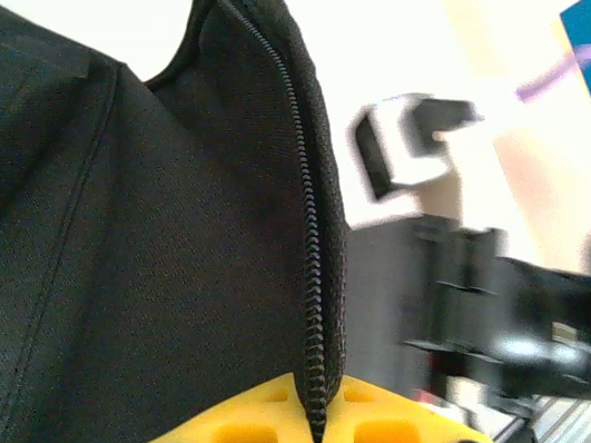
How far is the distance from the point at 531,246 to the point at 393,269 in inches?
24.02

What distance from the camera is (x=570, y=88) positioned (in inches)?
24.03

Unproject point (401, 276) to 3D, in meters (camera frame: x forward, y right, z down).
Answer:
(0.137, 0.033, 0.017)

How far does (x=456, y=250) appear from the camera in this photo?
144mm

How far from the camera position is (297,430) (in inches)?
2.65

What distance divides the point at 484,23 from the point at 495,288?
0.684m

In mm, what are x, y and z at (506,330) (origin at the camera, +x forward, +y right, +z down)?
(157, 78, 40)

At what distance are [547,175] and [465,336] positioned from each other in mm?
630

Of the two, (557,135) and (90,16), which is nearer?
(90,16)

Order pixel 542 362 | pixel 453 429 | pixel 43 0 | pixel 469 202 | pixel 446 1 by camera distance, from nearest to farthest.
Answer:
pixel 453 429 < pixel 542 362 < pixel 43 0 < pixel 469 202 < pixel 446 1

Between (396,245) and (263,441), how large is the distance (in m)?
0.081

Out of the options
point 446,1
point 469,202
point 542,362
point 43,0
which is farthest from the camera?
point 446,1

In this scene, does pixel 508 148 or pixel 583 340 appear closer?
pixel 583 340

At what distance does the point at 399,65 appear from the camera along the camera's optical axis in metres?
0.597

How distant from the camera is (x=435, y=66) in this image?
64.0 centimetres

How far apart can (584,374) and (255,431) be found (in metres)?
0.153

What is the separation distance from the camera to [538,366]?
16.0 cm

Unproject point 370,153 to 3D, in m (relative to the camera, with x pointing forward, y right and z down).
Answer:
(0.209, 0.036, -0.033)

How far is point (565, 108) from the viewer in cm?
61.9

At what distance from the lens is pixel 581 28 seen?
0.585 metres

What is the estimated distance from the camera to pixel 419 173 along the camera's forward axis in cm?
18.3

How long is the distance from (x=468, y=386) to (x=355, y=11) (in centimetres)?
55.1

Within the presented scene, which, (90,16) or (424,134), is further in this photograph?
(90,16)
